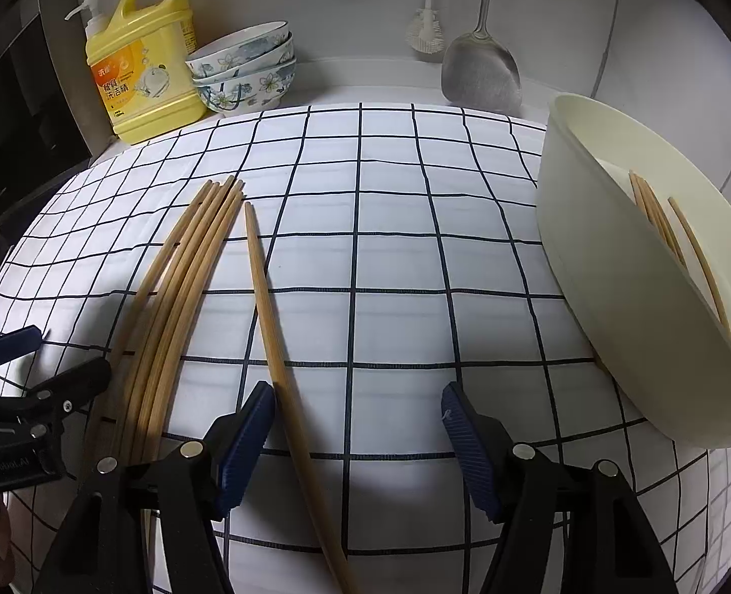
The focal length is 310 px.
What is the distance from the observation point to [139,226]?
7.28 inches

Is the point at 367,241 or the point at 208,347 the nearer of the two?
the point at 208,347

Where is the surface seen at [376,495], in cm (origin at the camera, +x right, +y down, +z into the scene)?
(0.5, 7.4, 9.8)

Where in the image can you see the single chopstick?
(276, 336)

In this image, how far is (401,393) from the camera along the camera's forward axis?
12.2 centimetres

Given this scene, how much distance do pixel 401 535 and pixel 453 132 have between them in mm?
282

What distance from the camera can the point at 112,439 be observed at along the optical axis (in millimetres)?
100

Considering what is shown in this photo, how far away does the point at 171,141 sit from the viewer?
0.805 feet

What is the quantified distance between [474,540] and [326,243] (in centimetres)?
16.0

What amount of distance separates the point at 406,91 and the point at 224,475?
1.342 ft

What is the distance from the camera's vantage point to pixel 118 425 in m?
0.10

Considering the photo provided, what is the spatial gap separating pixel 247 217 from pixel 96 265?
0.13 meters

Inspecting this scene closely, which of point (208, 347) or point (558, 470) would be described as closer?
point (558, 470)

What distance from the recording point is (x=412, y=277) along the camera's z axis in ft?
0.51

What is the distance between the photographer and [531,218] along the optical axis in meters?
0.18

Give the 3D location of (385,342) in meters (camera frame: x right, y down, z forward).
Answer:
(0.009, 0.020, 0.135)

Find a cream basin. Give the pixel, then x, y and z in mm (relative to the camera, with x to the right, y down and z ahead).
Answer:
(608, 286), at (104, -7, 102)

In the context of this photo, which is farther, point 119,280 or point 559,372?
point 119,280

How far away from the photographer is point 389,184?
19.8cm
